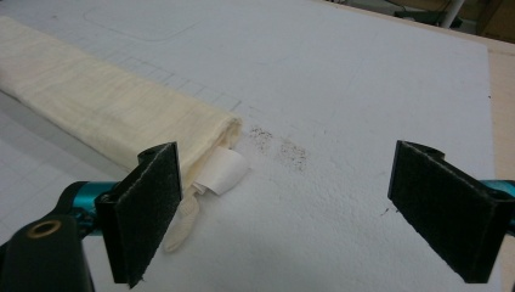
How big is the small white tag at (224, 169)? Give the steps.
Physical size: about 3.1 cm
Endpoints: (209, 190), (237, 152)
Apparent size = sqrt((237 - 209)^2 + (190 - 152)^2) = 47 px
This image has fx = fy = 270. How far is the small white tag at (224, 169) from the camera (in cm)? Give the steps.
Distance from the camera = focal length * physical size / apparent size = 270 * 3.1 / 47 = 17.8 cm
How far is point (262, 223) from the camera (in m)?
0.16
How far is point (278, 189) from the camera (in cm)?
17.3
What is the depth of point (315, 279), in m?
0.14
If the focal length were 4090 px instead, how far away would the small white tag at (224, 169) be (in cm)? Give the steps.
Distance from the camera = focal length * physical size / apparent size = 4090 * 3.1 / 47 = 269.8 cm
